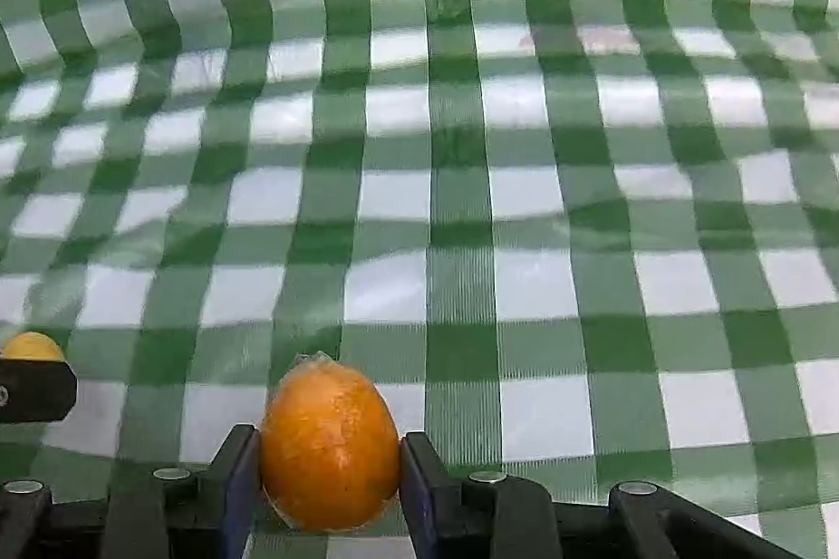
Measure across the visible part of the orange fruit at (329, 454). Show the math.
True span ≈ 3.7 cm
Endpoints: (329, 360), (329, 530)
Apparent span = 530 − 360 = 170 px
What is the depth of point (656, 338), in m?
0.243
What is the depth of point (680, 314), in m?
0.247
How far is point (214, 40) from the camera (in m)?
0.406
